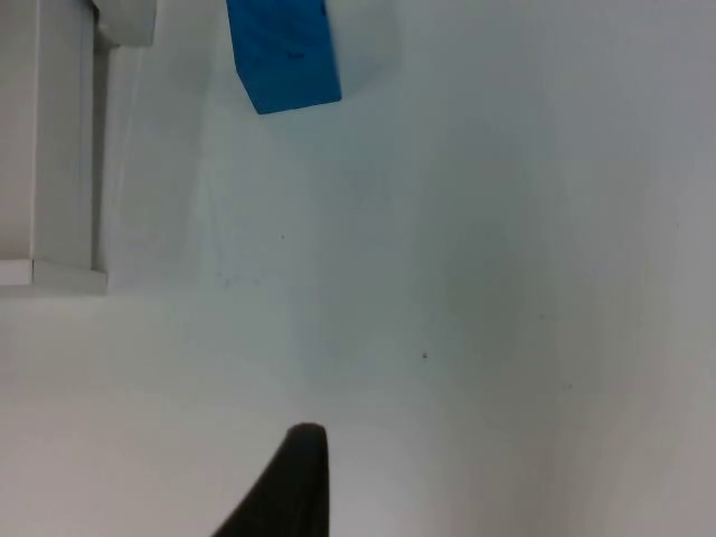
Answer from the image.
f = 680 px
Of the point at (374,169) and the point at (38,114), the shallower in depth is the point at (38,114).
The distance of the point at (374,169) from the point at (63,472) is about 22.9 cm.
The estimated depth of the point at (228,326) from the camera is 36.5 cm.
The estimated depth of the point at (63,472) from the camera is 35.4 cm.
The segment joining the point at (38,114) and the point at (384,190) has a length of 17.4 cm.
